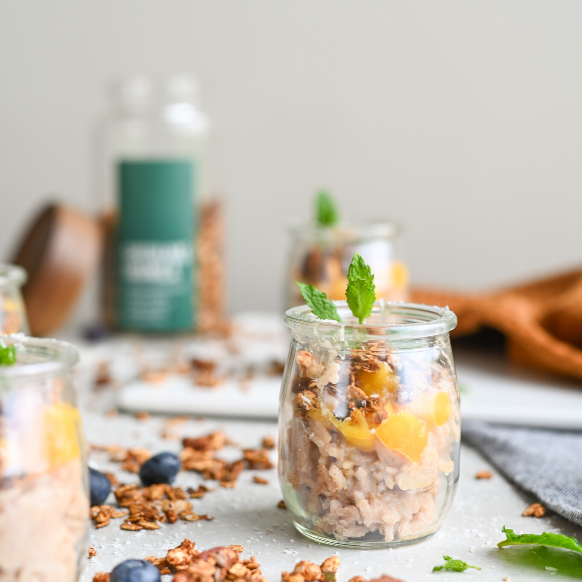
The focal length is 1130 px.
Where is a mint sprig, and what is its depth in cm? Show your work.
Location: (360, 288)
Endpoints: (357, 253), (362, 322)
Size in the image = √((362 − 357)² + (322 − 253)²) = 69 px
Physical size ≈ 2.5 cm
Depth = focal length × physical size / size in the image = 1130 × 2.5 / 69 = 40.9 cm
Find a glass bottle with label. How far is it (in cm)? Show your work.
Location: (151, 204)
Endpoints: (147, 330), (155, 86)
Size in the image = √((155 − 147)² + (330 − 86)²) = 244 px
Physical size ≈ 16.4 cm
Depth = focal length × physical size / size in the image = 1130 × 16.4 / 244 = 76.0 cm
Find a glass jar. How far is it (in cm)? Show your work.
Location: (369, 425)
Endpoints: (362, 546), (376, 303)
Size in the image = √((376 − 362)² + (546 − 303)²) = 243 px
Physical size ≈ 8.2 cm
Depth = focal length × physical size / size in the image = 1130 × 8.2 / 243 = 38.1 cm
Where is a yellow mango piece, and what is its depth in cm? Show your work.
Location: (62, 433)
Endpoints: (62, 402), (62, 464)
Size in the image = 464 − 402 = 62 px
Physical size ≈ 1.9 cm
Depth = focal length × physical size / size in the image = 1130 × 1.9 / 62 = 34.6 cm
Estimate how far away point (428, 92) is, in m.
0.864
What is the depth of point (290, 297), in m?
0.634
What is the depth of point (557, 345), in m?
0.610
